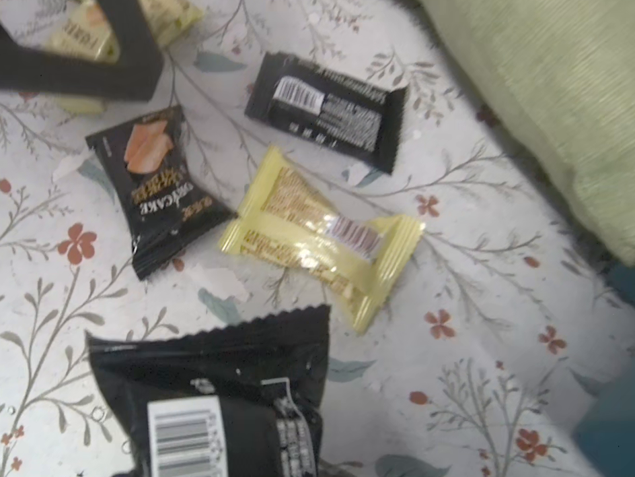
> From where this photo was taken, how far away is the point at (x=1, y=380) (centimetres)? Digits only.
16.8
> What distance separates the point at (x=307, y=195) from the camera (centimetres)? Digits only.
21.2
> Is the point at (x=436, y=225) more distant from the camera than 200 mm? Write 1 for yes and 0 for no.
1
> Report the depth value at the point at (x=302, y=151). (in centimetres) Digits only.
26.2
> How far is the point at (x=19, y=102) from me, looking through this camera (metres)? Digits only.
0.229
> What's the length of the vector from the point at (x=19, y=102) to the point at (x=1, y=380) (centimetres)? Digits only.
14.7
